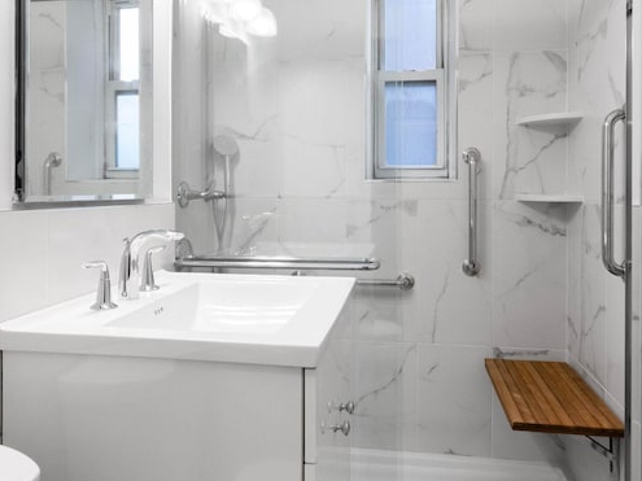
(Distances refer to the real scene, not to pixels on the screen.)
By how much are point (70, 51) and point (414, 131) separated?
1177 millimetres

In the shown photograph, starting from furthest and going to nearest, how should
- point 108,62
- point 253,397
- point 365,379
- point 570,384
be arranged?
point 570,384
point 365,379
point 108,62
point 253,397

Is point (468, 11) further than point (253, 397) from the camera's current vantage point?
Yes

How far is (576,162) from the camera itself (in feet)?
6.17

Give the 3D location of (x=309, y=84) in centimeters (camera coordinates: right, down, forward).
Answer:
(-3, -47, 146)

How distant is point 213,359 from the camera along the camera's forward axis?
2.47 ft

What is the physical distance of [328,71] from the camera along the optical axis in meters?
1.45

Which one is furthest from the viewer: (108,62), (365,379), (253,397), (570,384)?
(570,384)

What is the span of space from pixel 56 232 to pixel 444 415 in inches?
67.8

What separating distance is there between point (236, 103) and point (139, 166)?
13.8 inches

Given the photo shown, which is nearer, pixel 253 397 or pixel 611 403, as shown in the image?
pixel 253 397

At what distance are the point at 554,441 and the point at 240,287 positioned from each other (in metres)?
1.57

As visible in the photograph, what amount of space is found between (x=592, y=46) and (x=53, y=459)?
6.44 ft

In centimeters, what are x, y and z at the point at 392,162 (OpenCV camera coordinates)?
(22, -24, 153)

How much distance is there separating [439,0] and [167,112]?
1.17m

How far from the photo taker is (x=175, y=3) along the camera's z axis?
157 cm

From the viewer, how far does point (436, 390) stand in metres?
2.12

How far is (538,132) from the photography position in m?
1.98

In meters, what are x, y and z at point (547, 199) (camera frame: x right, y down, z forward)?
(0.85, -0.16, 1.83)

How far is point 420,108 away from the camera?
195 centimetres

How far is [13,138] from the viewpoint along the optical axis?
0.91 m

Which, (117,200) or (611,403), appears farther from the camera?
(611,403)

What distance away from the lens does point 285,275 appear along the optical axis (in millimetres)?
1475
